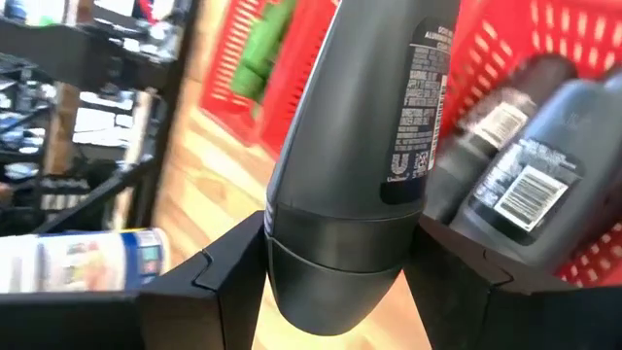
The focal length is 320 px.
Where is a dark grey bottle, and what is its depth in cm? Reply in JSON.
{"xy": [346, 188], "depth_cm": 7.6}
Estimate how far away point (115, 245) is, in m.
0.439
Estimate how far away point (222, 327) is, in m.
0.061
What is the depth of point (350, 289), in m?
0.085
